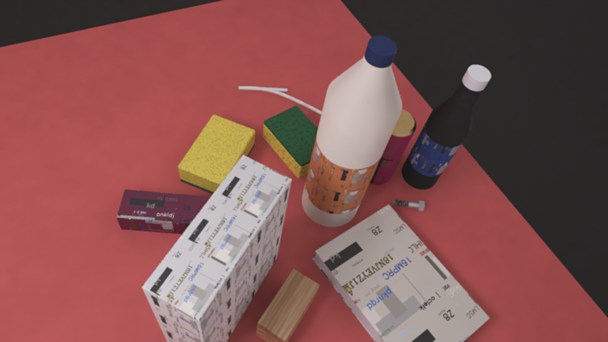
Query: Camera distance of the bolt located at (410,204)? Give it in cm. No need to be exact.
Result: 72
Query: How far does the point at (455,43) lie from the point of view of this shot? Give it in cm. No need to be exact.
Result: 195
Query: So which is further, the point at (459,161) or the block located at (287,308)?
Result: point at (459,161)
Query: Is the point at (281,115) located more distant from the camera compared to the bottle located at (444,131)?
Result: yes
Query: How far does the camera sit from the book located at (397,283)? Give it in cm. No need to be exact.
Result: 63
